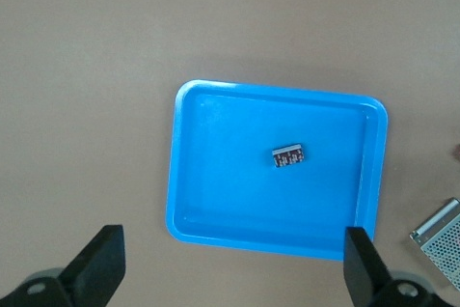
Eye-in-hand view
What would you say the width of the blue tray is?
[A] 0.330m
[B] 0.164m
[C] 0.082m
[D] 0.041m
Answer:
[A] 0.330m
Depth of the blue tray from the viewer?
[A] 0.623m
[B] 1.053m
Answer:
[A] 0.623m
